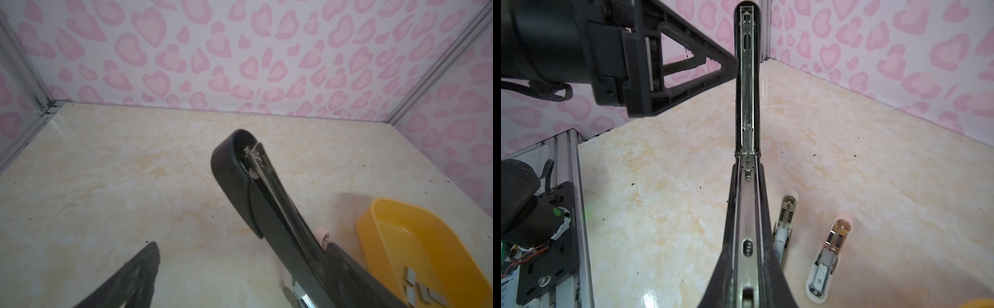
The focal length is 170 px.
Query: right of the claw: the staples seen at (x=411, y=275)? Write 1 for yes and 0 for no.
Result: 1
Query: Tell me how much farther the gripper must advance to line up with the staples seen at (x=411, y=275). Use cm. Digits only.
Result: 12
